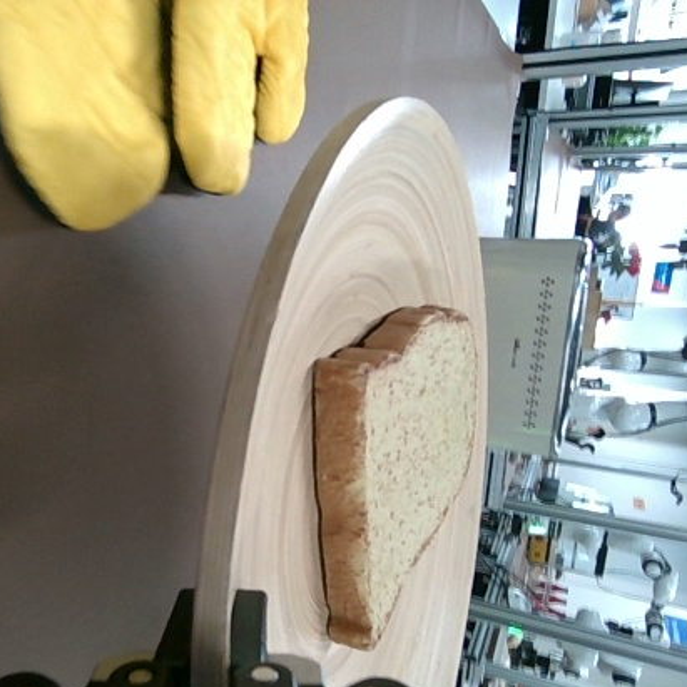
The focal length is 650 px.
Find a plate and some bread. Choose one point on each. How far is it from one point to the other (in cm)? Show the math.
Plate: pixel (375, 238), depth ≈ 23.0 cm
Bread: pixel (393, 396), depth ≈ 22.8 cm
Gap in the image plane ≈ 5.7 cm
Depth gap = 23.0 - 22.8 = 0.2 cm
Total distance = sqrt(gap in the image plane^2 + depth gap^2) = sqrt(5.7^2 + 0.2^2) = 5.7 cm
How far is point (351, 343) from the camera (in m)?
0.238
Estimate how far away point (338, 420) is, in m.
0.213
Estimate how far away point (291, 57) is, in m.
0.349
